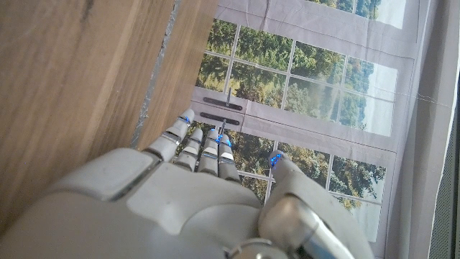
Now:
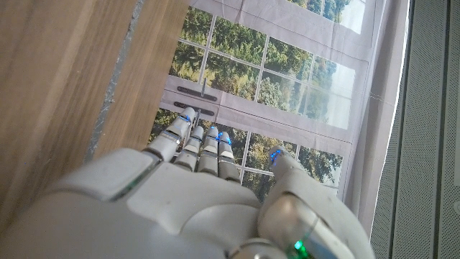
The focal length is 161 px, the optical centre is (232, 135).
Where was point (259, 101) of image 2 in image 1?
[286, 109]
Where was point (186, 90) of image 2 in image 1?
[212, 100]
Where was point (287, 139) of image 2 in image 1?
[318, 148]
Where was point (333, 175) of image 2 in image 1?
[374, 189]
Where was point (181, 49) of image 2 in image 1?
[207, 60]
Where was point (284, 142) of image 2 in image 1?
[316, 152]
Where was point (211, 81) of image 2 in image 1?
[236, 90]
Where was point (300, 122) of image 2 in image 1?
[333, 130]
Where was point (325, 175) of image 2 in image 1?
[364, 189]
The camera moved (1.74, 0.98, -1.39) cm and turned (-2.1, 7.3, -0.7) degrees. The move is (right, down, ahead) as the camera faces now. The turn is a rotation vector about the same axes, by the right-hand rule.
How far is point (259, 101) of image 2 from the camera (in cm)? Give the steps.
Match in image 1: (286, 109)
Lens distortion: small
With the camera's turn undone = (286, 109) rotated by (2.1, -7.3, 0.7) degrees = (265, 104)
Shift in x = 265 - 259 = 6 px, too small to triangulate
Estimated depth: about 55.9 cm
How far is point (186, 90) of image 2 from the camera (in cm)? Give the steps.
Match in image 1: (212, 100)
Lens distortion: small
With the camera's turn undone = (212, 100) rotated by (2.1, -7.3, 0.7) degrees = (191, 92)
Shift in x = 191 - 186 = 5 px, too small to triangulate
Estimated depth: about 50.1 cm
